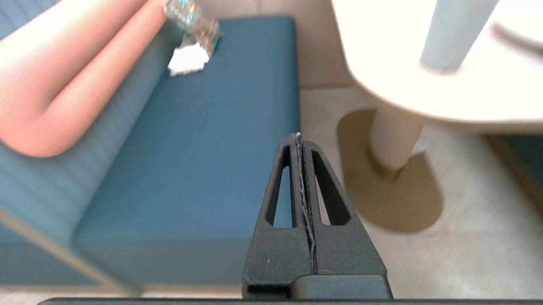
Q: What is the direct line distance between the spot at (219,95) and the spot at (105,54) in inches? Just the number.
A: 13.0
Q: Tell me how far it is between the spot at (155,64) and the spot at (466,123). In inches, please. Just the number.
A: 37.6
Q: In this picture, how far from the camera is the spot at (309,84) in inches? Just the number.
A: 67.9
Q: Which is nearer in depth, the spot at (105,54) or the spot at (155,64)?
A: spot at (105,54)
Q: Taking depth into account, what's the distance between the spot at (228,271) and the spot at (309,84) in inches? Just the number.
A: 51.9
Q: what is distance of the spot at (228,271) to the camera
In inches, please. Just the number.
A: 27.0
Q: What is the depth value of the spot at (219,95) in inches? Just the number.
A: 35.4
